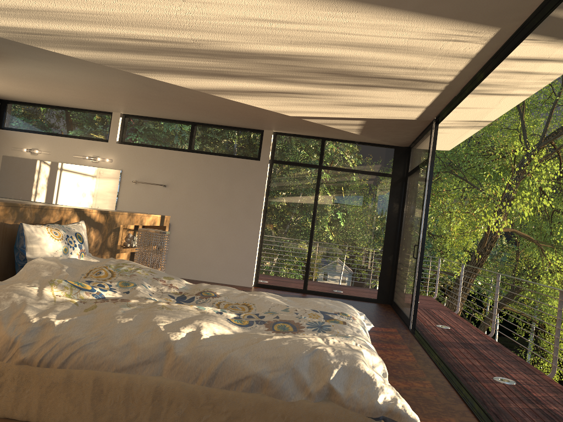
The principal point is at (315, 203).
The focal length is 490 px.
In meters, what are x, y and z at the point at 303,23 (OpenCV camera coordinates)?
(-0.07, -1.10, 2.95)

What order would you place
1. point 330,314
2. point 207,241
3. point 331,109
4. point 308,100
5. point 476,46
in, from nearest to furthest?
1. point 330,314
2. point 476,46
3. point 308,100
4. point 331,109
5. point 207,241

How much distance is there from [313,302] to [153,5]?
75.4 inches

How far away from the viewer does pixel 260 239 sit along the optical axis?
768cm

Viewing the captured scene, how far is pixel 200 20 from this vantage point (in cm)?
286

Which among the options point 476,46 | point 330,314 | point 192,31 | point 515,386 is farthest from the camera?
point 515,386

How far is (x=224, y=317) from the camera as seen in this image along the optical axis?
2292 millimetres

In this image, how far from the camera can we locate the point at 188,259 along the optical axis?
25.0ft

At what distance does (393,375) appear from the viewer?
3716 mm

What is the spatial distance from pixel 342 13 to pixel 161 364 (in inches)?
84.2

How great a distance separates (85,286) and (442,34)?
2600mm

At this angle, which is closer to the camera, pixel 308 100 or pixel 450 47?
pixel 450 47

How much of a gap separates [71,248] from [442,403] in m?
2.55

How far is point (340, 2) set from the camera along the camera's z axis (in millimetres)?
2694

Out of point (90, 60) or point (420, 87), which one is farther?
point (420, 87)

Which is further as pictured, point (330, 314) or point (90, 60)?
point (90, 60)

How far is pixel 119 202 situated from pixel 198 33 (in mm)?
5319

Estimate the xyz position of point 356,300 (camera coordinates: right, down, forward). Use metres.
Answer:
(0.64, 1.51, 7.58)

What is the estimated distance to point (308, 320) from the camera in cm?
236

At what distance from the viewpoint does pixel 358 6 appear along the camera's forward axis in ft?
9.04

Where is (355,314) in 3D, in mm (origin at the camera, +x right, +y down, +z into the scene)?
(240, 657, 2892)

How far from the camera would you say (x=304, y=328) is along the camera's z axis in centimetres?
223

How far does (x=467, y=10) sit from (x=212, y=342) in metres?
2.33
